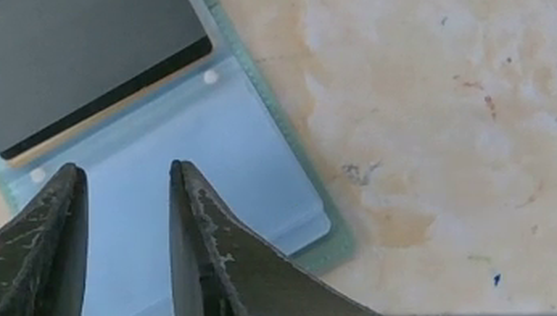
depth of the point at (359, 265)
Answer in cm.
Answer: Close to 26.7 centimetres.
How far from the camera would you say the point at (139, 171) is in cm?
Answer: About 24.4 centimetres.
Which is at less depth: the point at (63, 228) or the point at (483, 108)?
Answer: That would be the point at (63, 228).
